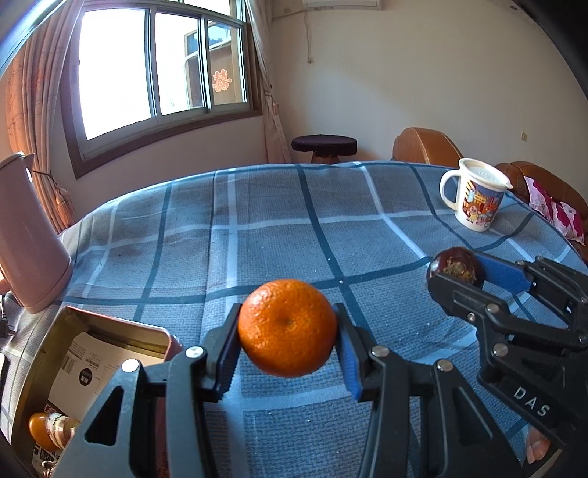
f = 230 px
camera-to-point (210, 382) distance	6.6 cm.
distance camera to point (221, 199)	29.8 cm.
point (233, 173) observed depth	31.7 cm.
point (168, 189) z distance from camera	30.5 cm.
point (146, 385) depth from viewpoint	5.9 cm.
far object point (147, 306) vs point (275, 231)	Point (275, 231).
Euclidean distance point (210, 382) to point (168, 189)	31.9 cm.
